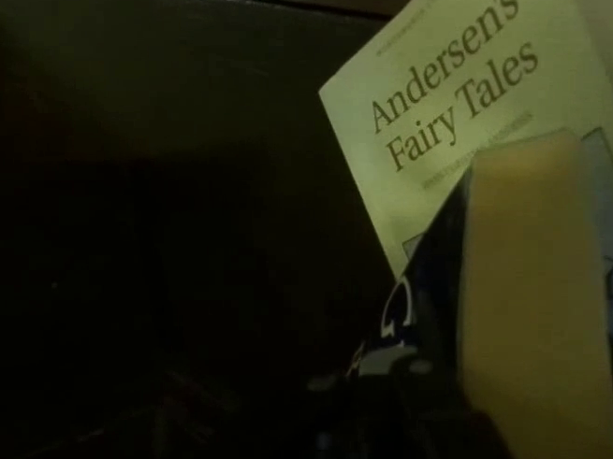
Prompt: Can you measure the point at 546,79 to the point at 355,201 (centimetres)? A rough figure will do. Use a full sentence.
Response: A straight line from the point at 546,79 to the point at 355,201 would be 11 centimetres long.

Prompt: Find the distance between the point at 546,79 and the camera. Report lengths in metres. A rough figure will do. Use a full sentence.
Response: The range from the camera to the point at 546,79 is 0.21 metres.

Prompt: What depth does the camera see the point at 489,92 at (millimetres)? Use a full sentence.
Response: The z-distance from the camera to the point at 489,92 is 223 millimetres.

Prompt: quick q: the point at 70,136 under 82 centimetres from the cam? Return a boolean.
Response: True

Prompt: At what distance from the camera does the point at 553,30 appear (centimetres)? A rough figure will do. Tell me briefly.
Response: The point at 553,30 is at a depth of 20 centimetres.

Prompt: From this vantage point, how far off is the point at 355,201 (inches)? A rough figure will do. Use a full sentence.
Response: In camera coordinates, the point at 355,201 has a depth of 12 inches.

